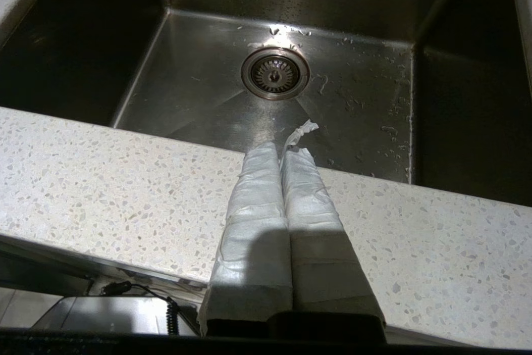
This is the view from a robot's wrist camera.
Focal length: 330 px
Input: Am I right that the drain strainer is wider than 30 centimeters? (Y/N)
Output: N
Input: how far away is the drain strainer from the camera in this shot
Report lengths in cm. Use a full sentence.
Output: In this image, the depth of the drain strainer is roughly 55.7 centimeters.
